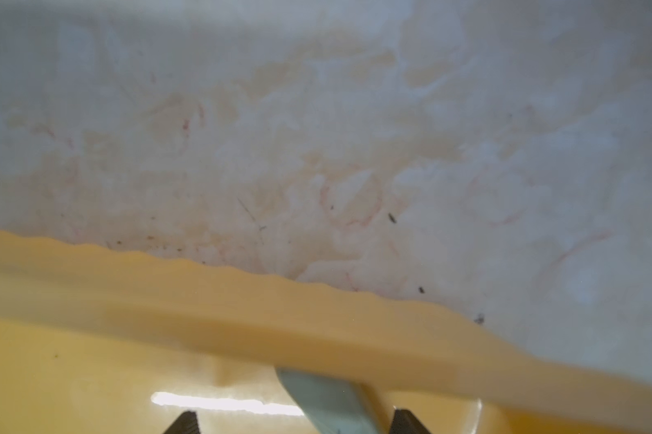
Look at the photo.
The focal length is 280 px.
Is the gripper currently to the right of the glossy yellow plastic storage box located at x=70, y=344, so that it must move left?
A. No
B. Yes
B
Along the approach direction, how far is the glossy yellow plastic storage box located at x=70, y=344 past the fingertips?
1.8 cm
